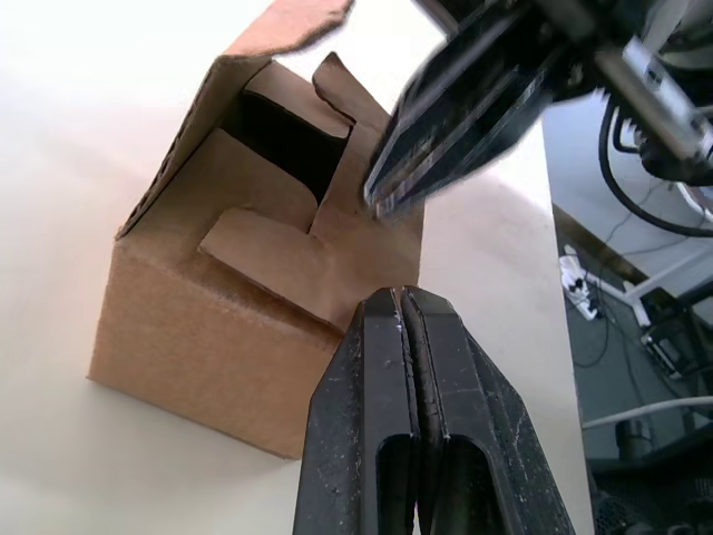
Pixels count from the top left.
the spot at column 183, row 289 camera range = 88 millimetres
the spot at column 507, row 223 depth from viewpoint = 326 millimetres
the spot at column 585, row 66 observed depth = 120 millimetres
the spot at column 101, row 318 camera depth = 98 millimetres
